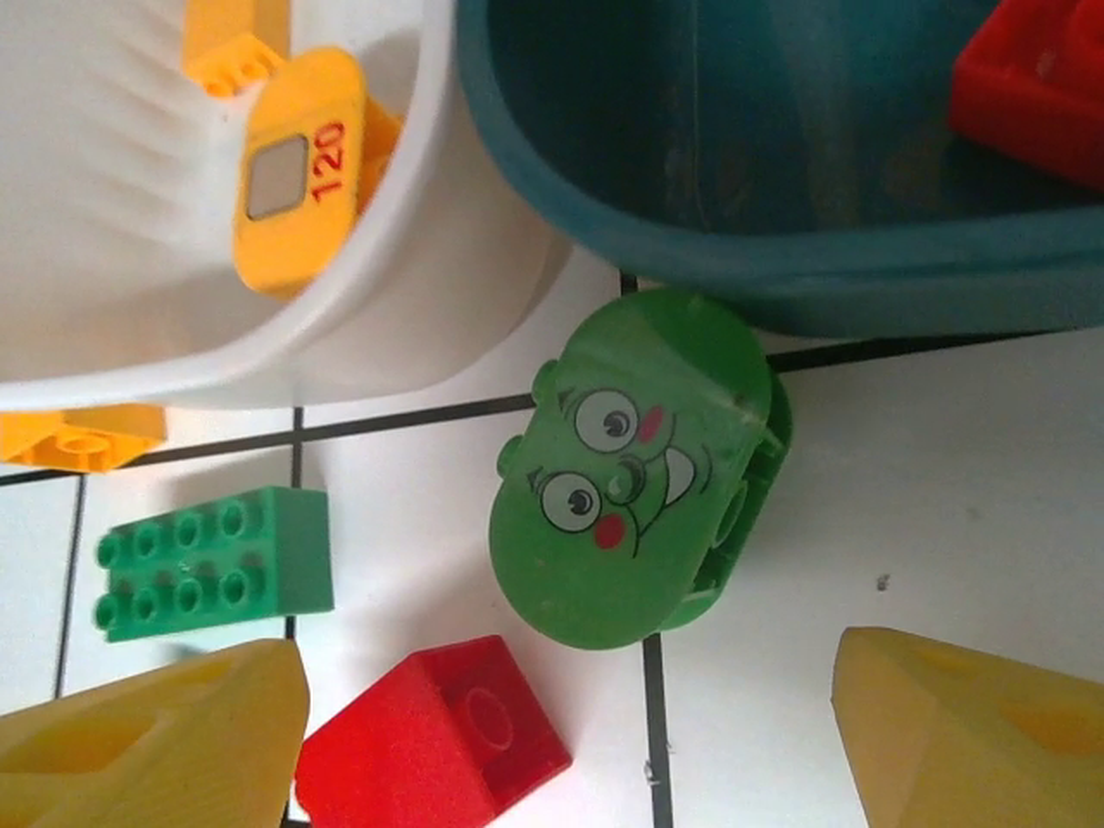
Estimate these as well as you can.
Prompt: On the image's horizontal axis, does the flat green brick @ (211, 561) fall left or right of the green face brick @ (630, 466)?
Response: left

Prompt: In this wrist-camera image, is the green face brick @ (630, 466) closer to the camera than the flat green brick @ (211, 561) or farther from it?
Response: closer

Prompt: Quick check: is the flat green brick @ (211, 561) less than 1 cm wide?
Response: no

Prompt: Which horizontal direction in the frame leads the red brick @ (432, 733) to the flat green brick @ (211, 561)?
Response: left

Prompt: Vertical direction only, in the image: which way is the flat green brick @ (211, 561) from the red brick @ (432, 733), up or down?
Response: up

